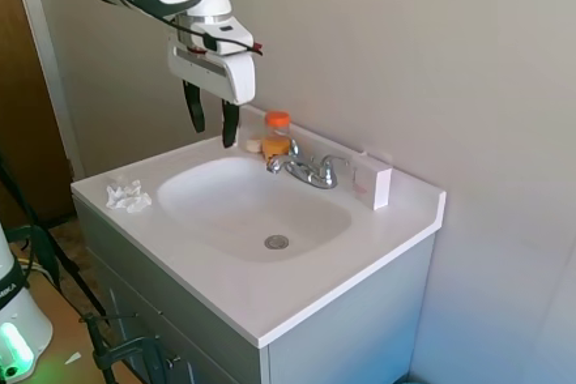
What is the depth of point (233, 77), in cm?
78.9
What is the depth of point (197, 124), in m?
0.94
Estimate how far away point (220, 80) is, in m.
0.82
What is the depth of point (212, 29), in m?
0.77
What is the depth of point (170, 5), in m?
0.71
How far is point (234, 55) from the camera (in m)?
0.79
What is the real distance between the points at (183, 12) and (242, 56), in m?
0.11
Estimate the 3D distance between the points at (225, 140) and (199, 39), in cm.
17.2
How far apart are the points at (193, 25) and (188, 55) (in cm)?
8.9
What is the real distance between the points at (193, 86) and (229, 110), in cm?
10.1
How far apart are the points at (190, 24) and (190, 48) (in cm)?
4.8
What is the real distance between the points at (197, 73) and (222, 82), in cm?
6.8
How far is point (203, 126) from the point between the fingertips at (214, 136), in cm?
4.2
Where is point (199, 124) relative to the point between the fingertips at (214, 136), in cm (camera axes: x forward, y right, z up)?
1.3, -3.2, 2.5
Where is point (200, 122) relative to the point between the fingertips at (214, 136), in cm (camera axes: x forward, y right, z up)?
1.3, -2.9, 2.9
